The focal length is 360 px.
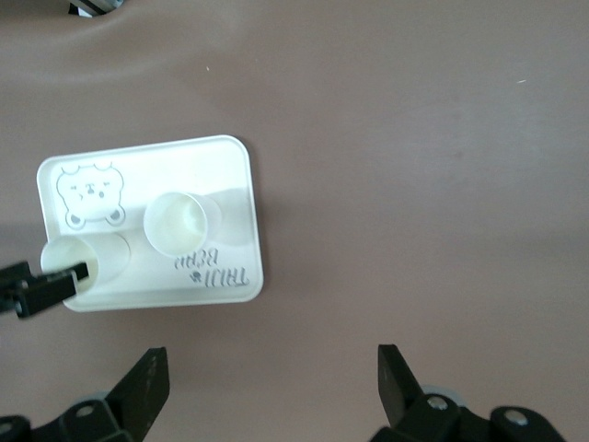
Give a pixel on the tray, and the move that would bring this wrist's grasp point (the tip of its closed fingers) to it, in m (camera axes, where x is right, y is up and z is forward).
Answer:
(235,184), offset (-0.070, 0.110, 0.307)

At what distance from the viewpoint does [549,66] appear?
0.409m

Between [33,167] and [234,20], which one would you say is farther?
[33,167]

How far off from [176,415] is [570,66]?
27.17 inches

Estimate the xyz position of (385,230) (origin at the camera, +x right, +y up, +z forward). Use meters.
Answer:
(0.113, -0.010, 0.455)

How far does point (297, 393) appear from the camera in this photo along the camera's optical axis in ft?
1.631

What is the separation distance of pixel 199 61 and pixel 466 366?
0.528 metres

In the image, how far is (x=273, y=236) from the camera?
47.5cm

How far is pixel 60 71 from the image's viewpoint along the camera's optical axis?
48.3 cm

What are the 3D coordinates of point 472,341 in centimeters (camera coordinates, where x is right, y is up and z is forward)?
(22.8, -15.4, 45.8)

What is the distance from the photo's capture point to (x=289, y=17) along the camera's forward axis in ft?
1.436

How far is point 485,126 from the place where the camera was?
42.5 centimetres

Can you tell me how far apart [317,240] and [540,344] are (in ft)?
1.022

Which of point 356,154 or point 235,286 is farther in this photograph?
point 235,286

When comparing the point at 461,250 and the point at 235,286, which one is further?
the point at 235,286

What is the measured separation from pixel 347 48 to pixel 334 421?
0.495 metres

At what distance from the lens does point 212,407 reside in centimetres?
51.7

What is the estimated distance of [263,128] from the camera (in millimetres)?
459
